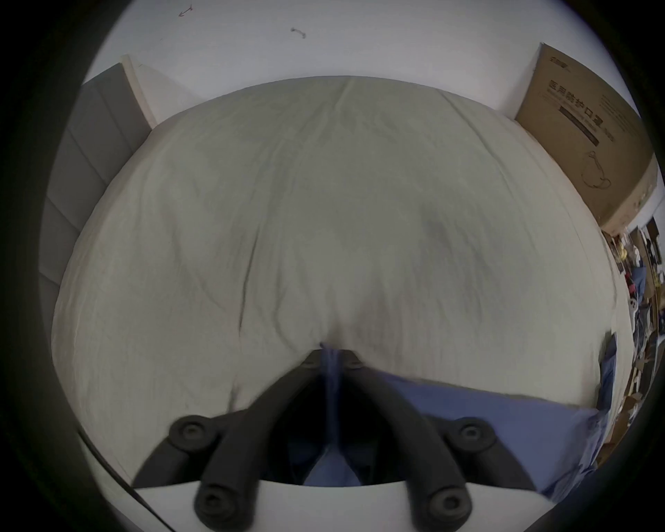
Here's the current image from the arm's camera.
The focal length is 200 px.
In this picture, how far from the camera is the surface at (283, 169)? (in mm) Just the number. 180
Is the surface at (489, 203) more distant from the camera than 390 mm? (yes/no) no
i need the depth for the surface at (215, 324)
(in mm) Just the number. 116
Can you tell if the surface at (311, 165) is closer to the camera than the surface at (467, 344)? (yes/no) no
Find the distance between the surface at (249, 277) and the camera. (in mm) Just the number. 131
Estimate the true distance between the surface at (467, 344) and the surface at (311, 165). (in mm) Just the number. 208
How far does the camera sit from the surface at (409, 110)? (in mm) Just the number. 268
What distance separates the surface at (215, 324) from the surface at (409, 110)? (in mm) Just the number. 423
